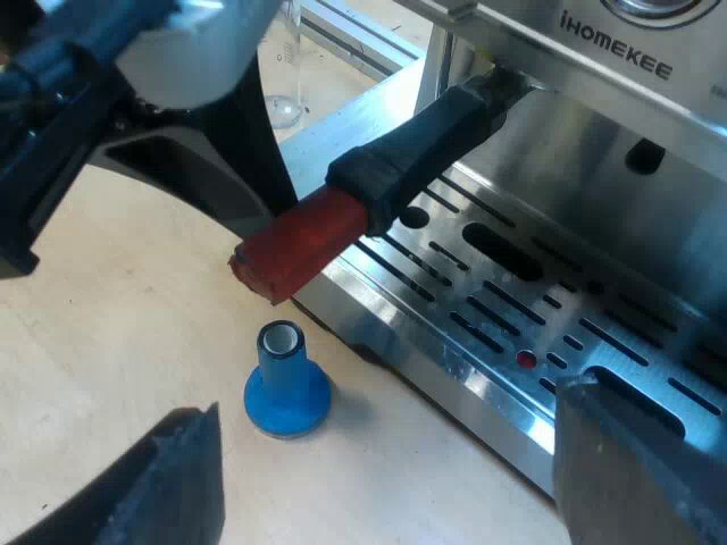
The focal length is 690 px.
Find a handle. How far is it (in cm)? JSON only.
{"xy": [419, 148], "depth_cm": 25.7}
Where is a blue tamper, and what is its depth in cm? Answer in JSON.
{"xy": [286, 386], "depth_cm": 37.8}
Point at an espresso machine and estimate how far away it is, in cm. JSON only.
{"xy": [612, 216], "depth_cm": 39.9}
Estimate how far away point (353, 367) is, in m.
0.432
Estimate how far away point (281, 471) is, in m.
0.390
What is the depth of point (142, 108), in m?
0.198
